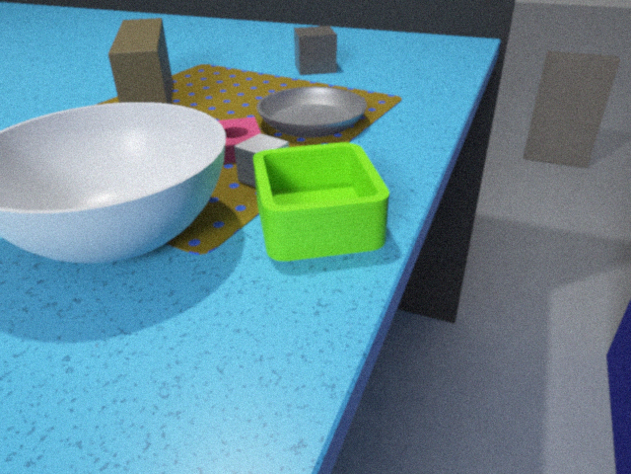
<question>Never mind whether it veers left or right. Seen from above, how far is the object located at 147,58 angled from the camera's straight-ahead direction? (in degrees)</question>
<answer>12</answer>
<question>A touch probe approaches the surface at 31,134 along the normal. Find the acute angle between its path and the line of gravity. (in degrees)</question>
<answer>79</answer>
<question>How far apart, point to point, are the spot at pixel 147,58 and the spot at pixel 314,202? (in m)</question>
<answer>0.279</answer>
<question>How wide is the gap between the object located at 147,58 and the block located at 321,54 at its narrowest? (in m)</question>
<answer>0.162</answer>
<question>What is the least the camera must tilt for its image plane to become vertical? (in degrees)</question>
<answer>34</answer>
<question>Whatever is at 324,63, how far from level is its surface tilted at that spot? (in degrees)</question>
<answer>90</answer>
